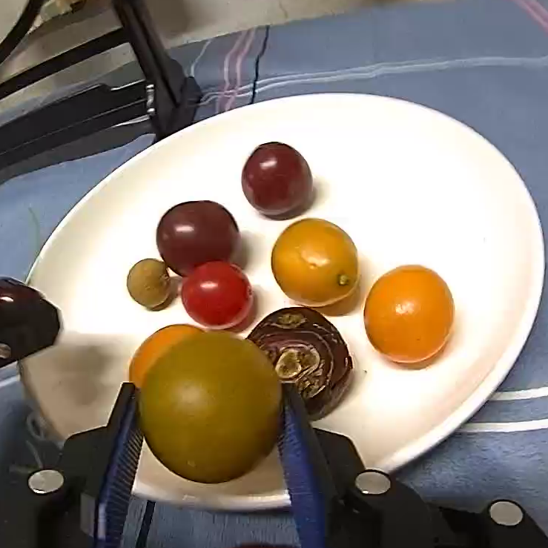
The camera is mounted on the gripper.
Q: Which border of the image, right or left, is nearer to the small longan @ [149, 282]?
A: left
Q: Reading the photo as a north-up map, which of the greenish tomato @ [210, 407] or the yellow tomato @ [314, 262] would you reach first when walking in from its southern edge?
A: the greenish tomato
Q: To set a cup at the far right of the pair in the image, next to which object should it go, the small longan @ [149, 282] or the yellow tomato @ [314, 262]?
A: the yellow tomato
